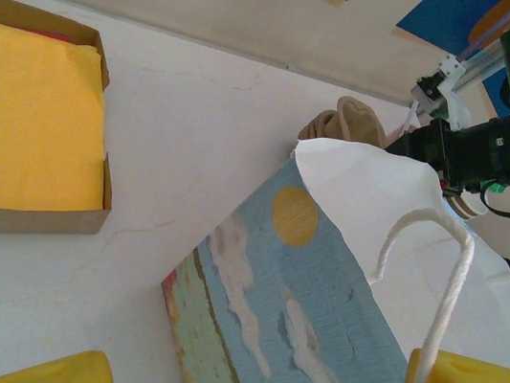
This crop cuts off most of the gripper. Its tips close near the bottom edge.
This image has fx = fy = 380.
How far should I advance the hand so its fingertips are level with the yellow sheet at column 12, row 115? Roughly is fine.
11 inches
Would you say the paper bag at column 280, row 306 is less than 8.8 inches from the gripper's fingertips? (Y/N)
Y
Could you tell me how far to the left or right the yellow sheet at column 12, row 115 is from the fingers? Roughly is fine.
Left 9 inches
